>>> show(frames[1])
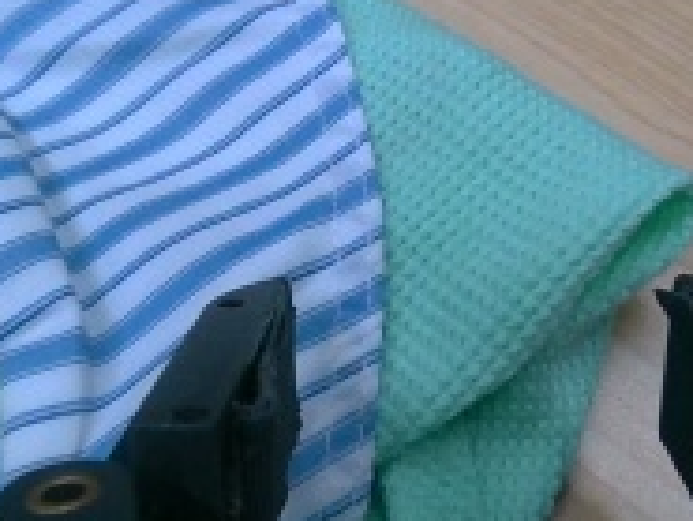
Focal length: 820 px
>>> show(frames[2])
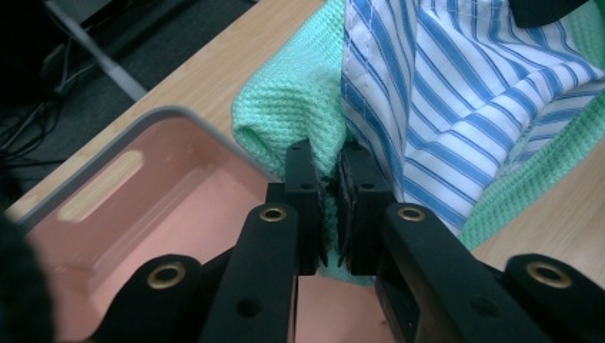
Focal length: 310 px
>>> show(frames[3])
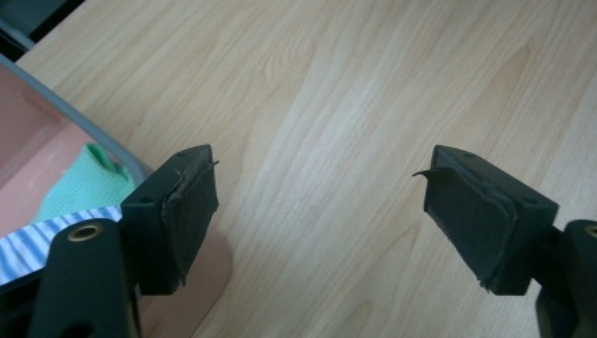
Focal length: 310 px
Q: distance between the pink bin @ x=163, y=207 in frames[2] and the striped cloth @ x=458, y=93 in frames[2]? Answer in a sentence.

The real-world distance between the pink bin @ x=163, y=207 in frames[2] and the striped cloth @ x=458, y=93 in frames[2] is approximately 29.8 centimeters.

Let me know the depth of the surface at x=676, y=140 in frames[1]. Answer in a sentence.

The surface at x=676, y=140 in frames[1] is at a depth of 15.1 centimeters.

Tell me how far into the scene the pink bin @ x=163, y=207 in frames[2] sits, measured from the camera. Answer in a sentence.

Looking through the camera, the pink bin @ x=163, y=207 in frames[2] is about 32.1 centimeters away.

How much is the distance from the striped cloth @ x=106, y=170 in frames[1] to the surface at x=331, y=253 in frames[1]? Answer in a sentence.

As the crow flies, the striped cloth @ x=106, y=170 in frames[1] to the surface at x=331, y=253 in frames[1] is 3.9 centimeters.

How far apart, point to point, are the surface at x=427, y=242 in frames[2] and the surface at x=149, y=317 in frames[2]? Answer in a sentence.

distance from the surface at x=427, y=242 in frames[2] to the surface at x=149, y=317 in frames[2] is roughly 5.2 centimeters

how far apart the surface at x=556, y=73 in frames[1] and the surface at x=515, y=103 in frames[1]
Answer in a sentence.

Measured in 3D, the distance from the surface at x=556, y=73 in frames[1] to the surface at x=515, y=103 in frames[1] is 4.7 centimeters.

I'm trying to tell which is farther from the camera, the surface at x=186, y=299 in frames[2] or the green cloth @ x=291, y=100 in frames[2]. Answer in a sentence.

Between the surface at x=186, y=299 in frames[2] and the green cloth @ x=291, y=100 in frames[2], the object deeper in the scene is the green cloth @ x=291, y=100 in frames[2].

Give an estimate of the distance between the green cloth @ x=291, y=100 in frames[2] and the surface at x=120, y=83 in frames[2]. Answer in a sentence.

The distance from the green cloth @ x=291, y=100 in frames[2] to the surface at x=120, y=83 in frames[2] is 165.6 centimeters.

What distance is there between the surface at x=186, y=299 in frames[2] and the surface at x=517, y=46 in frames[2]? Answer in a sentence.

The distance from the surface at x=186, y=299 in frames[2] to the surface at x=517, y=46 in frames[2] is 14.0 centimeters.

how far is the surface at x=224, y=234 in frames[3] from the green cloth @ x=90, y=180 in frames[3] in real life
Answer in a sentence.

A straight line from the green cloth @ x=90, y=180 in frames[3] to the surface at x=224, y=234 in frames[3] would be 10.0 centimeters long.

